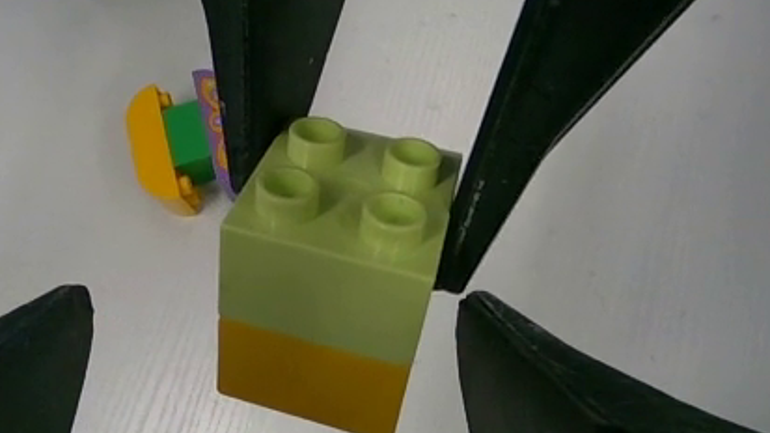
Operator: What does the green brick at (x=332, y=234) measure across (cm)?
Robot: 3.0
